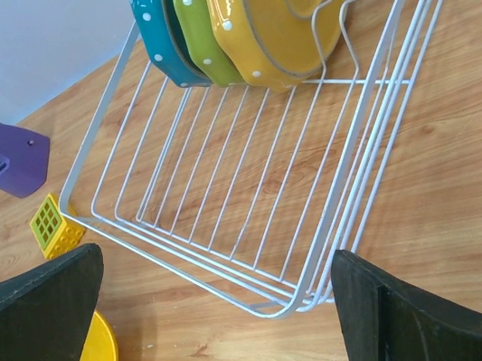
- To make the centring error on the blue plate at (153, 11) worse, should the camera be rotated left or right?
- right
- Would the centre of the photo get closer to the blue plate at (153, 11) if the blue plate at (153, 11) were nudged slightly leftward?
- no
